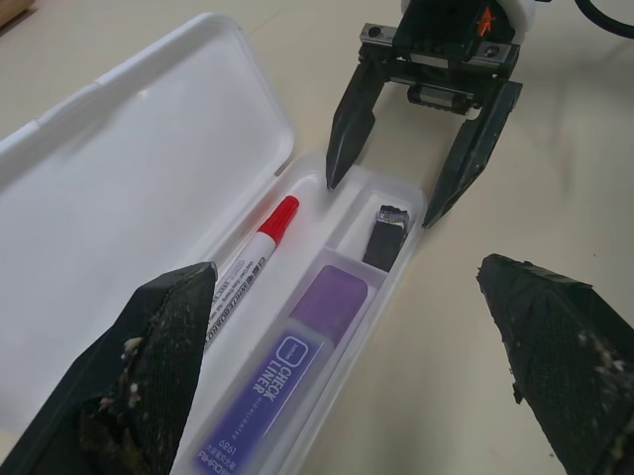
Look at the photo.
Operator: The point at (410, 384) or the point at (549, 278), which one's closer?
Robot: The point at (549, 278).
Operator: From where this photo was taken, how far away is the point at (291, 276)? Roughly is fine.
Robot: Approximately 9 in.
Operator: Does the point at (360, 434) fall at a range of less than 13 in from the camera? Write 1 for yes and 0 for no.
Robot: 1
Operator: How far away from the viewer does the point at (570, 284) sit? Roughly is fine.
Robot: Approximately 3 in.
